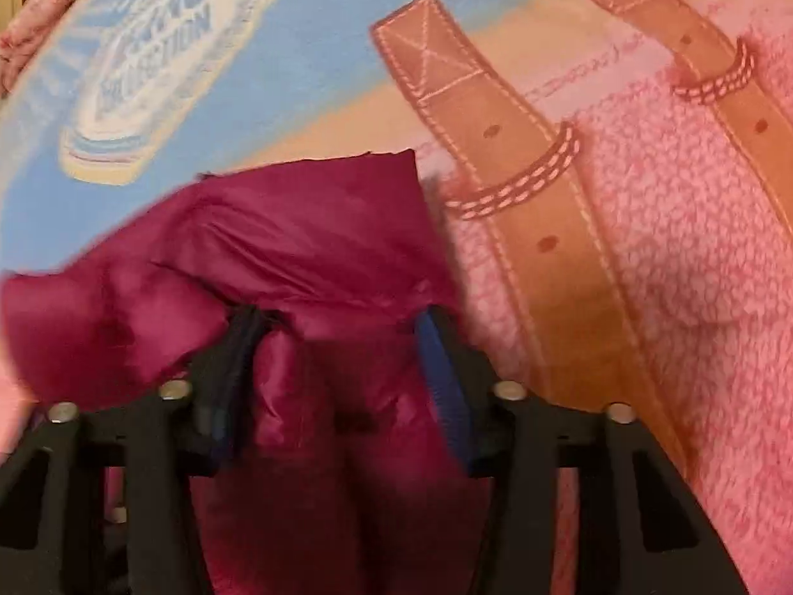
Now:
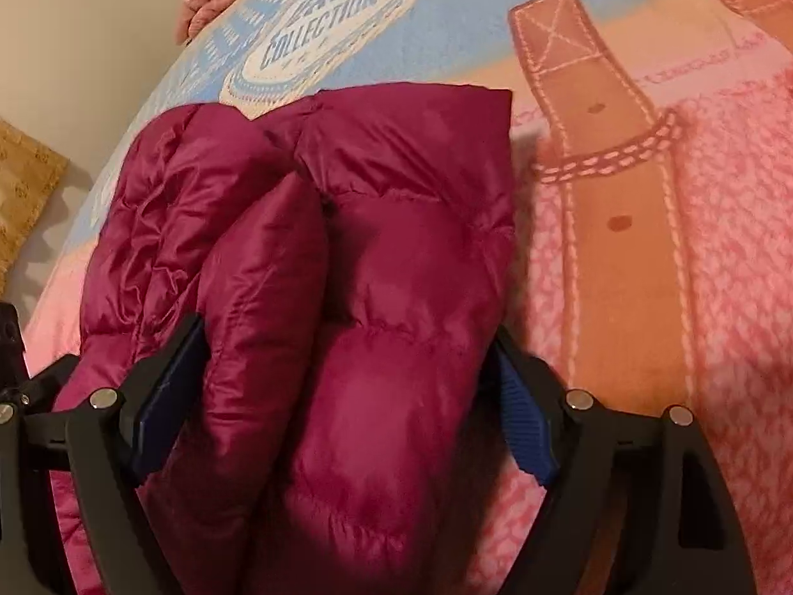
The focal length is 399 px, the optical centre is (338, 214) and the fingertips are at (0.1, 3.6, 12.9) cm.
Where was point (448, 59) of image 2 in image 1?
[316, 92]
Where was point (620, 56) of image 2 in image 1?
[503, 70]
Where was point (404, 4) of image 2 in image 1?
[245, 30]
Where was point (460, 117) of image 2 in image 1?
[370, 188]
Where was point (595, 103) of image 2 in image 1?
[489, 125]
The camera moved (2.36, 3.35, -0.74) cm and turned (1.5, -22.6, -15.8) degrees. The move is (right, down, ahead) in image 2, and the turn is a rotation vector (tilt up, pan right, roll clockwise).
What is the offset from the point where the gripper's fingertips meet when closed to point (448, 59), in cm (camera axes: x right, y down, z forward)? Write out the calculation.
In image 1: (316, 92)
Lens distortion: too large to triangulate
Estimated depth ≈ 18.8 cm
Right of the camera ≈ 5.7 cm
Down from the camera ≈ -7.9 cm
Offset = (right, down, depth) − fingertips = (5.7, -7.9, 18.8) − (0.1, 3.6, 12.9) = (5.6, -11.5, 5.9) cm
Between the fingers? no
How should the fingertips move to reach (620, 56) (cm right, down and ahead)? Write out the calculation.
In image 1: (503, 70)
Lens distortion: too large to triangulate
Estimated depth ≈ 11.5 cm
Right of the camera ≈ 10.8 cm
Down from the camera ≈ -6.1 cm
Offset = (right, down, depth) − fingertips = (10.8, -6.1, 11.5) − (0.1, 3.6, 12.9) = (10.7, -9.7, -1.4) cm
Between the fingers? no
